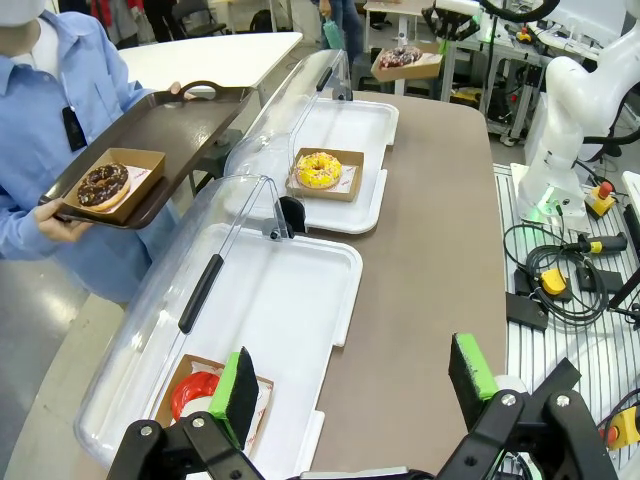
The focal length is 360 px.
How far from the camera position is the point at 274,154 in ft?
1.772

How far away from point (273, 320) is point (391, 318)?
0.183 m

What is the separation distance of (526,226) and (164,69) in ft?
4.750

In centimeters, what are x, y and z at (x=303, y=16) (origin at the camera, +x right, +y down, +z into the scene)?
(-13.1, -202.7, 278.5)

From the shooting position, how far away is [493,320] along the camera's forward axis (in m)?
0.533

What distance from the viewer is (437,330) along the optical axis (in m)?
0.530

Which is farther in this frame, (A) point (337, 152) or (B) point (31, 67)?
(A) point (337, 152)

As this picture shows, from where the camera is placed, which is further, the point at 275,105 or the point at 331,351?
the point at 275,105

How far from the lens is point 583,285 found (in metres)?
0.699

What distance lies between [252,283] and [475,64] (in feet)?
7.803

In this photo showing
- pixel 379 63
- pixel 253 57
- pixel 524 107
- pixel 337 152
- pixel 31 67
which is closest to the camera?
pixel 31 67

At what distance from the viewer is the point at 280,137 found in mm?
553

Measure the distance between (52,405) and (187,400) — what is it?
56.42 inches

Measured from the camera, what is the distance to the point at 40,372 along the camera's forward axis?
1.348m

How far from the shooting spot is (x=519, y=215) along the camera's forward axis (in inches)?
33.79

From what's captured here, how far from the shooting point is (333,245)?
0.611m

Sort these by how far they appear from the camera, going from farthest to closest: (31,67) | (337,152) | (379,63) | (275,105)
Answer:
(337,152), (379,63), (275,105), (31,67)

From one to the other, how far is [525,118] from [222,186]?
2.377 metres

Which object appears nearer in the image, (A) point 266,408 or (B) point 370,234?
(A) point 266,408

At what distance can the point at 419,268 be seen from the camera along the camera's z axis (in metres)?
0.604

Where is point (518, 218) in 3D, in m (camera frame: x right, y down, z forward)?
(0.528, -0.067, 0.854)

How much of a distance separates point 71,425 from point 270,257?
4.552 feet

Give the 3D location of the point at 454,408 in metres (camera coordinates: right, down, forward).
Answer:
(0.192, 0.232, 0.450)
